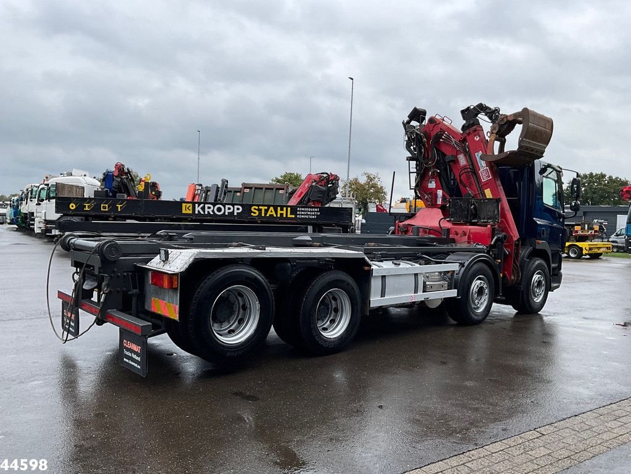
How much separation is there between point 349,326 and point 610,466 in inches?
129

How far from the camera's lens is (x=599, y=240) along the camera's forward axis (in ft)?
101

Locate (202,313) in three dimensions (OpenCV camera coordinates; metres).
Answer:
(-1.08, 0.73, 5.30)

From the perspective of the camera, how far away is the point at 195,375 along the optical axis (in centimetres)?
562

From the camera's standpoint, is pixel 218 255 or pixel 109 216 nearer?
pixel 218 255

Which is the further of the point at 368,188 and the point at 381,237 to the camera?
the point at 368,188

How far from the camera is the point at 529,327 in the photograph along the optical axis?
8828 mm

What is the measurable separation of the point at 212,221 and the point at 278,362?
43.4 feet

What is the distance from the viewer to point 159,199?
29125 mm

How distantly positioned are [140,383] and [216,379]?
723 mm

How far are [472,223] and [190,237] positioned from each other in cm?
537

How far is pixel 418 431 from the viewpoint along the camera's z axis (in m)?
4.37

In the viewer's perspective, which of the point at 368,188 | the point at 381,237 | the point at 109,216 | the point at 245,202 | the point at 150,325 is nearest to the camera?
the point at 150,325

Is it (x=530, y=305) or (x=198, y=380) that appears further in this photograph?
(x=530, y=305)

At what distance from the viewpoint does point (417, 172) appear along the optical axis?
36.0 ft

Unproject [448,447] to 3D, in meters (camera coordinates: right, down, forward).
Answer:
(0.99, 1.55, 4.11)

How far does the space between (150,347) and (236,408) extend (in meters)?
2.41

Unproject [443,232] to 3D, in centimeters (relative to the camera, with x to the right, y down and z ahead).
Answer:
(233, -7, 1012)

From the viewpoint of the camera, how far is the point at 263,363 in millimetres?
6133

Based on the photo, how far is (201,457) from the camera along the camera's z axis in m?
3.79

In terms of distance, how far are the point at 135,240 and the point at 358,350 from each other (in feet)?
9.70

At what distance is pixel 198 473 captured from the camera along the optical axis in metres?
3.58

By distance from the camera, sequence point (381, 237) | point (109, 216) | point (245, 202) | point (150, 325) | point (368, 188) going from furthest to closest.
point (368, 188) > point (245, 202) > point (109, 216) > point (381, 237) > point (150, 325)
